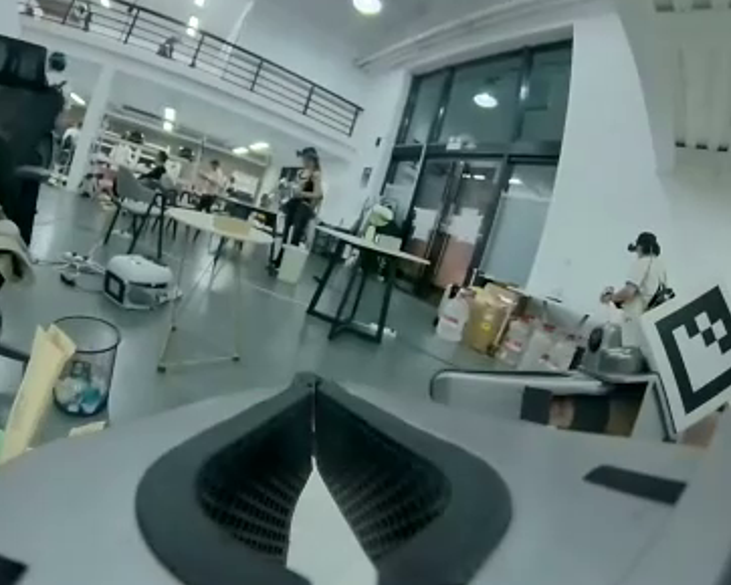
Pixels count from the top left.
Work out how far the point at (x=128, y=358) is from the camera's viewpoint. (in m) A rough figure will do. Number only.
Answer:
1.1
Find the depth of the point at (x=408, y=186). (in m) A rough figure will do. Number only.
Answer:
5.6
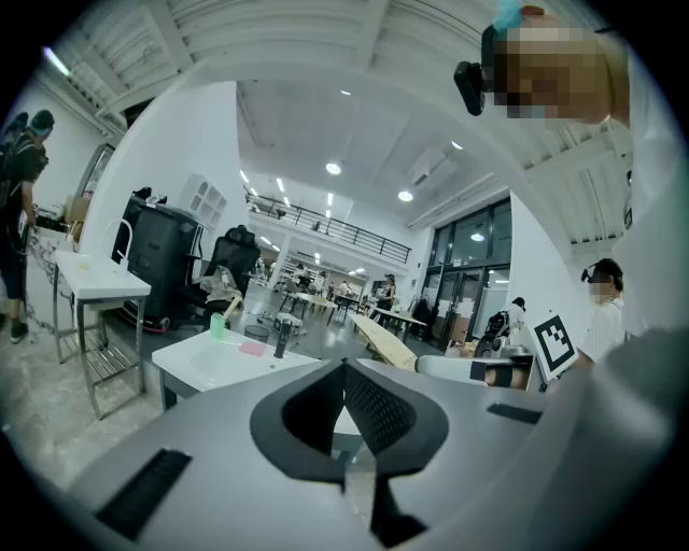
Work out how far the point at (x=280, y=355) is from the camera's viewpoint. (in m) A rough figure will do. Number only.
Answer:
0.7
Find the depth of the point at (x=289, y=159). (in m) A rough figure will do. Number only.
Answer:
5.6
